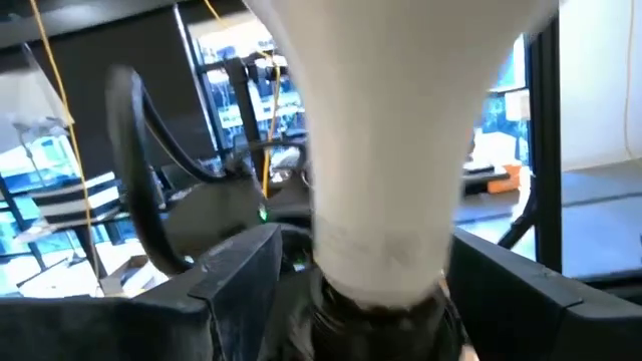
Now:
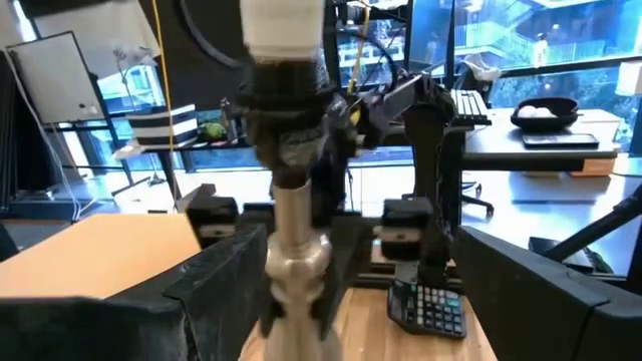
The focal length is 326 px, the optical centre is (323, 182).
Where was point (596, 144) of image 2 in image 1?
[493, 169]
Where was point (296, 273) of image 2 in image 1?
moved
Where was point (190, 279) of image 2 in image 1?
on the gripper
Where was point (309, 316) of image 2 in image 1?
moved
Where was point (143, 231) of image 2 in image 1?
hidden
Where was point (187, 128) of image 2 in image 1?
[106, 199]
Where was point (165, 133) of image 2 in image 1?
[79, 208]
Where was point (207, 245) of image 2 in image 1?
moved
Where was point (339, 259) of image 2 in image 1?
moved
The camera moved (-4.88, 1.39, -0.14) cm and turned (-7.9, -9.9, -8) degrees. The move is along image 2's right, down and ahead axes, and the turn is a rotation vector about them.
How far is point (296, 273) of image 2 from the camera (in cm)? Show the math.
Same point in image 1: it moved, so can't triangulate
Depth ~ 17.6 cm
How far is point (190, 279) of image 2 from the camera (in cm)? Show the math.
Same point in image 1: it moves with the camera, so can't triangulate
Depth ~ 6.8 cm
